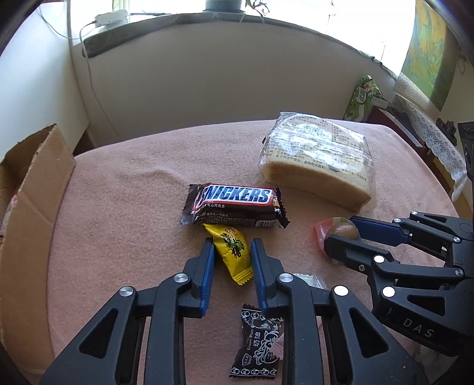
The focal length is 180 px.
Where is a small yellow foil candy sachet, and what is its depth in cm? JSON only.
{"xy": [234, 255], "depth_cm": 10.6}
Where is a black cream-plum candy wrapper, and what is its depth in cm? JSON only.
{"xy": [258, 345], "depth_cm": 7.7}
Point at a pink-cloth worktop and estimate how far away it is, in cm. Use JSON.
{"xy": [124, 207], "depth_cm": 13.4}
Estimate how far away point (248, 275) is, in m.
0.10
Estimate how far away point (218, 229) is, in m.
0.12
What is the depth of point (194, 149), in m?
0.18
